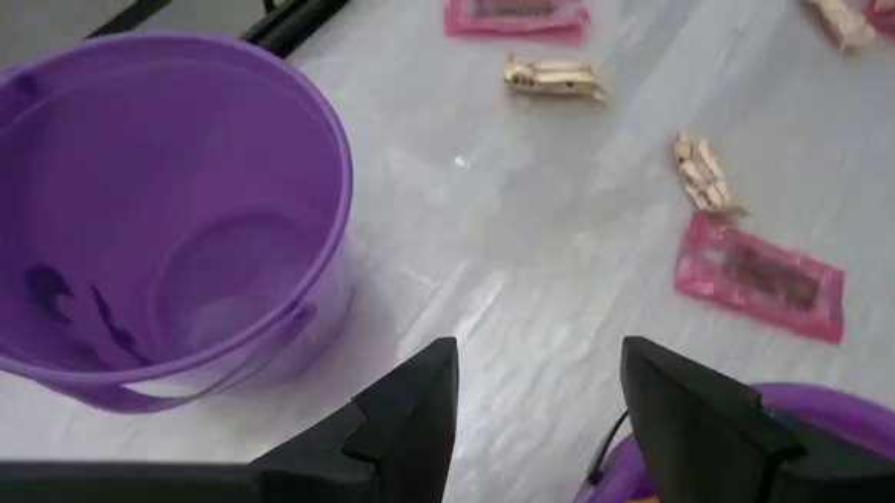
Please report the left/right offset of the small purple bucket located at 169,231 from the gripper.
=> 189 millimetres left.
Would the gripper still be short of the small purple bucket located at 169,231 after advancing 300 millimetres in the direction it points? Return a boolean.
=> false
